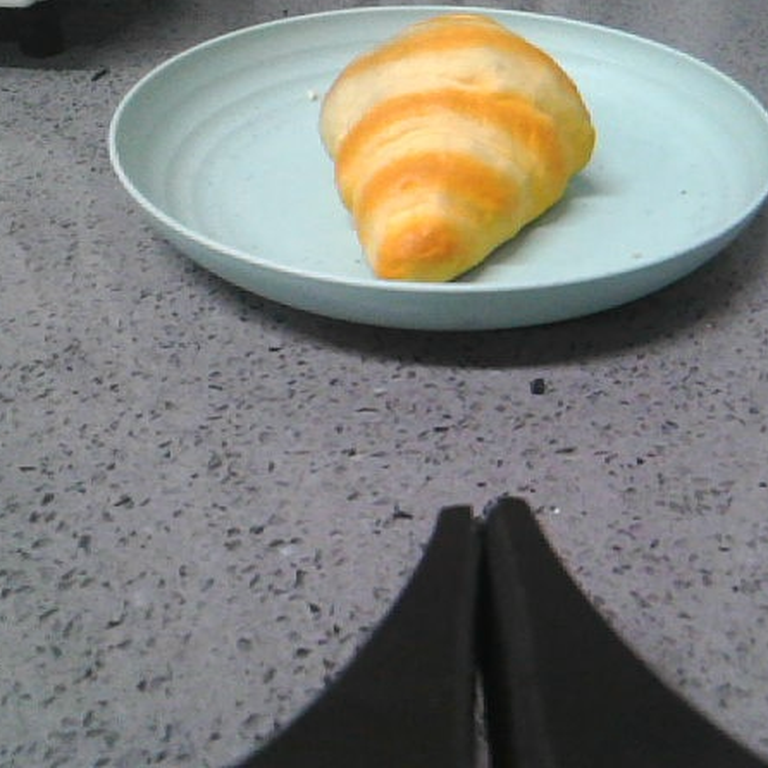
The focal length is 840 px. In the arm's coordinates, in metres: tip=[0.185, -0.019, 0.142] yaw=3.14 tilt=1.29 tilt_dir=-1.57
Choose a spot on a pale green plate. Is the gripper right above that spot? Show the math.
Pale green plate: pixel (674, 166)
Going straight down, the gripper lands at: (496, 710)
Offset right in the image: about 0.066 m
Offset up in the image: about 0.188 m
Image right, in the arm's axes = (cos(yaw), sin(yaw)) = (cos(3.14), sin(3.14)) = (-1.000, 0.002)
Image up, in the arm's axes = (-sin(yaw), cos(yaw)) = (-0.002, -1.000)
Move = offset right * image right + offset up * image up = 0.066 * (-1.000, 0.002) + 0.188 * (-0.002, -1.000) = (-0.066, -0.188) m
New position = tip + move = (0.185, -0.019) + (-0.066, -0.188) = (0.119, -0.207) m
Distance to move = sqrt((-0.066)^2 + (-0.188)^2) = 0.199 m
Lined up (within 0.02 m)? 0.199 >= 0.02, so no
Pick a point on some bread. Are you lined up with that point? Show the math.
Bread: pixel (452, 140)
Going straight down, the gripper lands at: (496, 710)
Offset right in the image: about -0.008 m
Offset up in the image: about 0.138 m
Image right, in the arm's axes = (cos(yaw), sin(yaw)) = (cos(3.14), sin(3.14)) = (-1.000, 0.002)
Image up, in the arm's axes = (-sin(yaw), cos(yaw)) = (-0.002, -1.000)
Move = offset right * image right + offset up * image up = -0.008 * (-1.000, 0.002) + 0.138 * (-0.002, -1.000) = (0.008, -0.138) m
New position = tip + move = (0.185, -0.019) + (0.008, -0.138) = (0.193, -0.157) m
Distance to move = sqrt(0.008^2 + (-0.138)^2) = 0.138 m
Lined up (within 0.02 m)? 0.138 >= 0.02, so no
